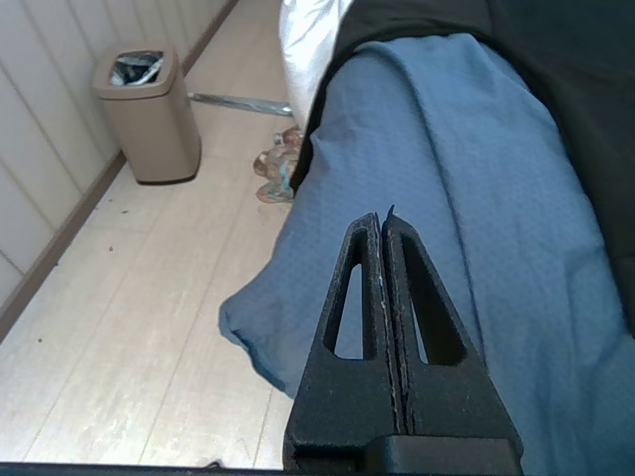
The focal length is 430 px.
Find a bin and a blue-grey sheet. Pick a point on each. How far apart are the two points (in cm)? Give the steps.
Bin: at (148, 106), depth ≈ 103.6 cm
Blue-grey sheet: at (436, 139), depth ≈ 39.4 cm
Gap across the image ≈ 60.1 cm
Depth gap = 103.6 - 39.4 = 64.2 cm
Straight-line distance = √(gap across the image² + depth gap²) = √(60.1² + 64.2²) = 87.9 cm
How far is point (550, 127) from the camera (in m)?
0.415
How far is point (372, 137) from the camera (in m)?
0.413
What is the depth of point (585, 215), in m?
0.355
